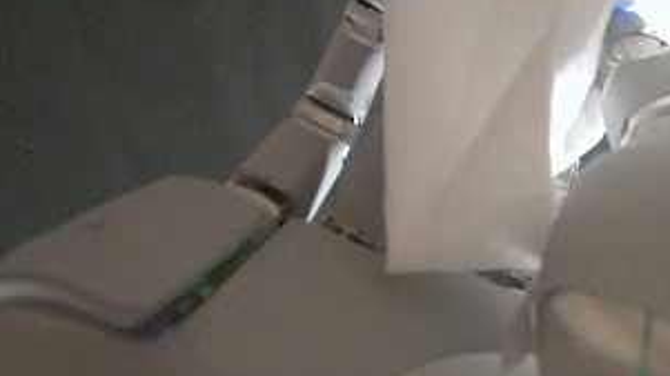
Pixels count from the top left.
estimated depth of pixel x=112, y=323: 2.6 in
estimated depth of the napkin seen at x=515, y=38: 3.1 in
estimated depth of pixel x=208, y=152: 21.8 in
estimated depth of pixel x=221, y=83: 20.4 in
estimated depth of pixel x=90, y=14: 19.2 in
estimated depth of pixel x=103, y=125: 21.3 in
